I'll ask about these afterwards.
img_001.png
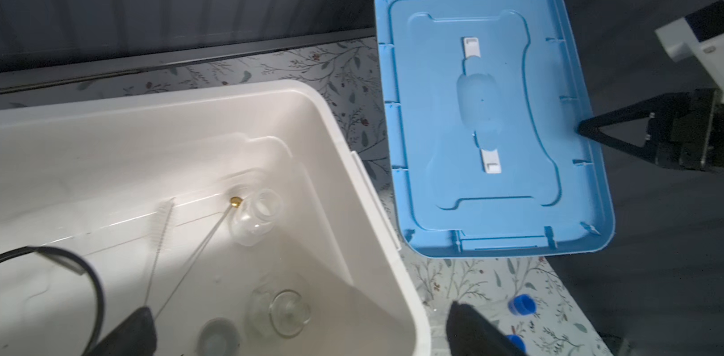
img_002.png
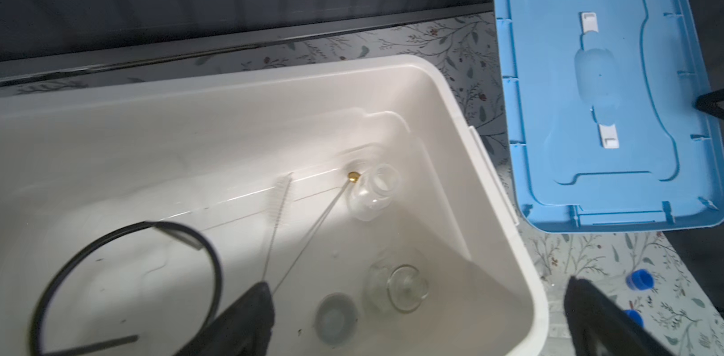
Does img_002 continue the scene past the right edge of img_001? no
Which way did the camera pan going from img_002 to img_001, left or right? right
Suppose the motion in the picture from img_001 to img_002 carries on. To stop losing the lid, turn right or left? right
